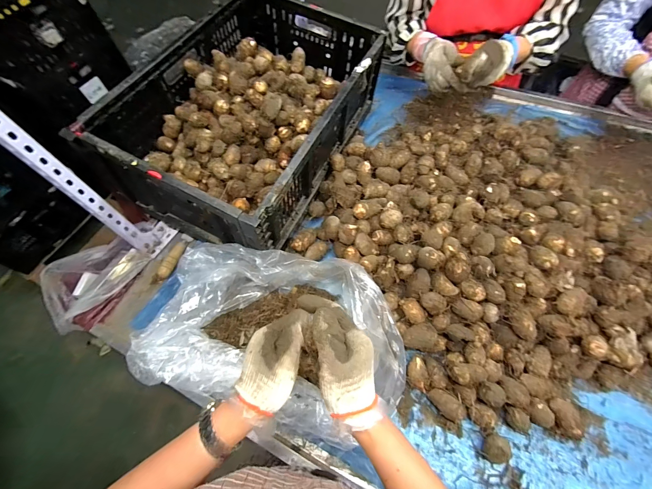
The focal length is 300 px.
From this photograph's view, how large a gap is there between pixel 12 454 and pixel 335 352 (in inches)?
79.86

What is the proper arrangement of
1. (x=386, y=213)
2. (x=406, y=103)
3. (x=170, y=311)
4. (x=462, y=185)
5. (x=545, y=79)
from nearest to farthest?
(x=170, y=311) → (x=386, y=213) → (x=462, y=185) → (x=406, y=103) → (x=545, y=79)

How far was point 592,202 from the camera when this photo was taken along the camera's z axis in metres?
0.644

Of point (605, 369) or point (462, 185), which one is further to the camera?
point (462, 185)

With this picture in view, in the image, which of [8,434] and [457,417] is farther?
[8,434]

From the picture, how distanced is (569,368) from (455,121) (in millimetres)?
605

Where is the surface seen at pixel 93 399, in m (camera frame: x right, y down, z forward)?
(-1.141, 0.761, 1.485)

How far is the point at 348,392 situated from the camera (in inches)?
12.50

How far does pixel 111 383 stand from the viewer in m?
1.494

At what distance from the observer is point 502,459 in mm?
470

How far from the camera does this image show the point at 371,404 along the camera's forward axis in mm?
334

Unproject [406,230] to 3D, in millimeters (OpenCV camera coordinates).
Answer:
(163, -29, 615)

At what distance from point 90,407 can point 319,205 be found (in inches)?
63.85

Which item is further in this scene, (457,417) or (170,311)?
(170,311)

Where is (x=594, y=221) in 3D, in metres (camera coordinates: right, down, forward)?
(0.556, -0.048, 0.628)

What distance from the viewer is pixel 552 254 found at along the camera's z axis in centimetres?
57.2

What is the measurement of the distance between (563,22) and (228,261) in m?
0.968

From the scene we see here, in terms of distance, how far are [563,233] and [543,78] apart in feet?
3.700

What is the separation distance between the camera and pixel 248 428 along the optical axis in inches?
12.55

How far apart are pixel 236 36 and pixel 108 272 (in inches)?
26.47

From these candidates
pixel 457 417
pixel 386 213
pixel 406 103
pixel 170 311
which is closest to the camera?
pixel 457 417

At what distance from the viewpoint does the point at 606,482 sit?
1.536ft

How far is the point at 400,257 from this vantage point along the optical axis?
0.581 meters
